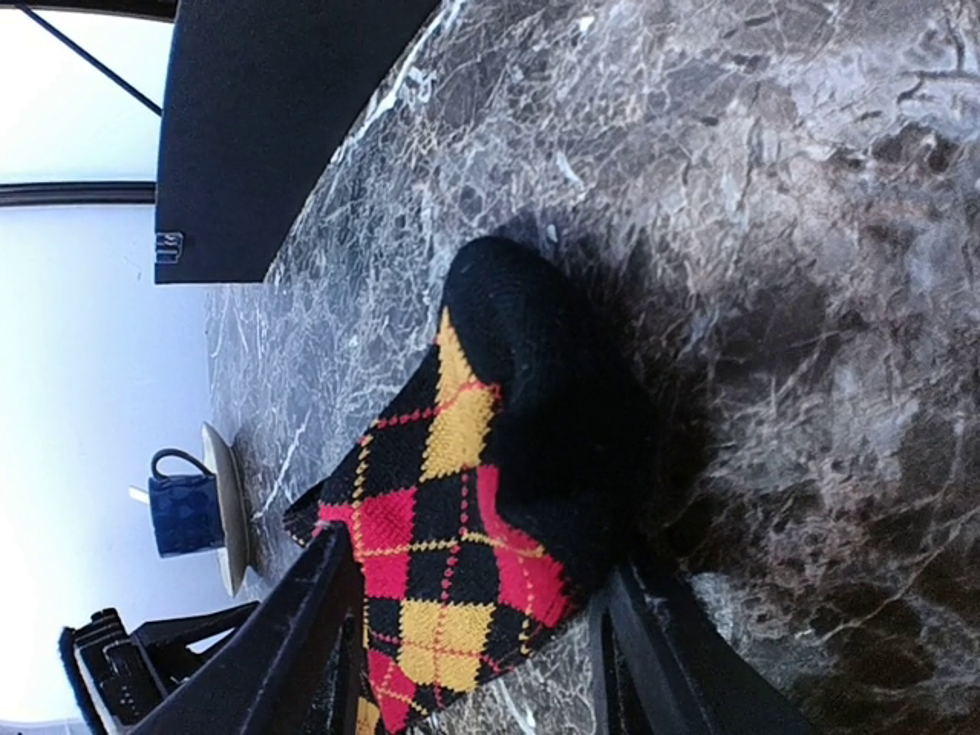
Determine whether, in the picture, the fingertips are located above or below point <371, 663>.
above

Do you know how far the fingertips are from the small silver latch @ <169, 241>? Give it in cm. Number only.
25.4

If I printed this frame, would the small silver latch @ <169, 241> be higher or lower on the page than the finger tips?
higher

